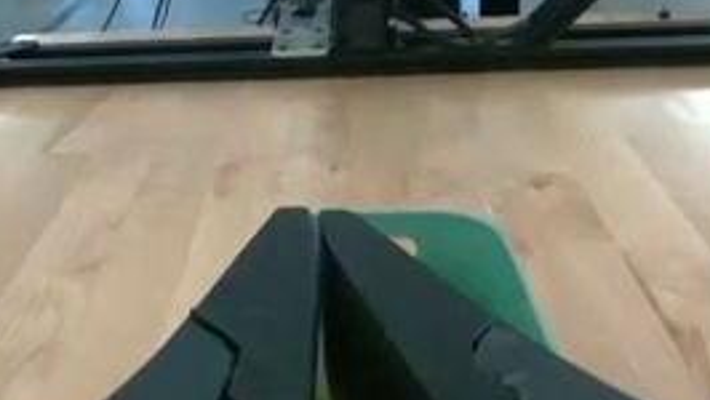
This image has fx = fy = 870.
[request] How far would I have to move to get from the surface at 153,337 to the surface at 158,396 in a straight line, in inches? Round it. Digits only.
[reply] 15
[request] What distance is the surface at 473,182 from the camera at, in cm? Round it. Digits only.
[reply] 57
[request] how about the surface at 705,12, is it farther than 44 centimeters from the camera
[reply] Yes
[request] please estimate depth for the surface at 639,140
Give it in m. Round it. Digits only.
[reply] 0.63
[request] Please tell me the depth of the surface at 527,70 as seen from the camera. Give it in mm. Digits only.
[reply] 772
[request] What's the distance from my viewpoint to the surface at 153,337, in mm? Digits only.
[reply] 421
